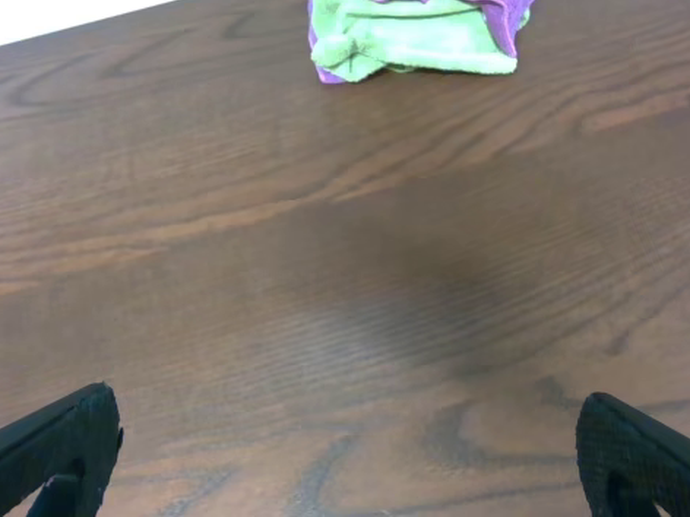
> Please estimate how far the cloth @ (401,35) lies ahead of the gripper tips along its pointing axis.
around 0.382 m
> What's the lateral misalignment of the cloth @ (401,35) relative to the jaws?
right by 0.047 m
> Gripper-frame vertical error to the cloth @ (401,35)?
up by 0.072 m
